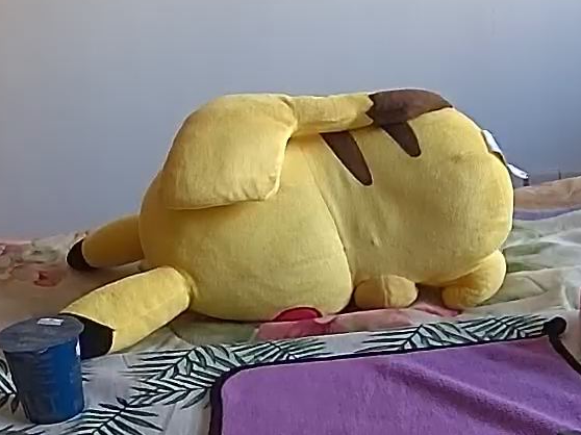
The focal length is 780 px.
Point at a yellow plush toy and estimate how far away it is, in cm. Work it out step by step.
Position in the image: (276, 202)
Opposite edges: (271, 94), (297, 306)
Apparent size = sqrt((297 - 271)^2 + (306 - 94)^2) = 214 px
Physical size ≈ 20.7 cm
Depth = focal length * physical size / apparent size = 780 * 20.7 / 214 = 75.4 cm
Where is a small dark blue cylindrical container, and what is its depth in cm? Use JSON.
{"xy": [44, 348], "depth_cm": 52.4}
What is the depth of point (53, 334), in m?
0.543
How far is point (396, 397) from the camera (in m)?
0.537
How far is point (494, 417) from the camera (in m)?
0.496
